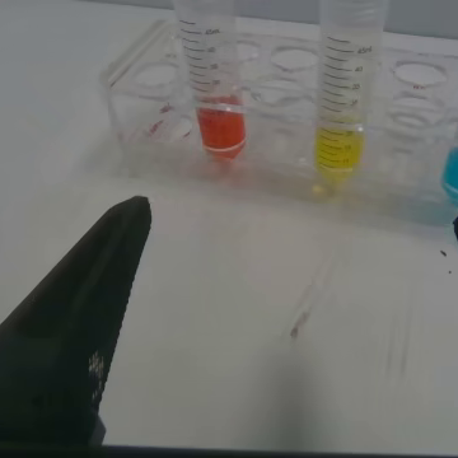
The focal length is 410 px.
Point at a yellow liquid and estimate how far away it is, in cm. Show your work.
Position in the image: (340, 144)
Edges: (315, 153), (359, 158)
Apparent size = √((359 - 315)² + (158 - 153)²) = 44 px
Actual size ≈ 2.5 cm
Depth = focal length · actual size / apparent size = 410 · 2.5 / 44 = 23.3 cm
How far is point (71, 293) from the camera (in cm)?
8.5
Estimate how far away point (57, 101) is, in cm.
36.9
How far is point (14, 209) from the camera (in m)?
0.284
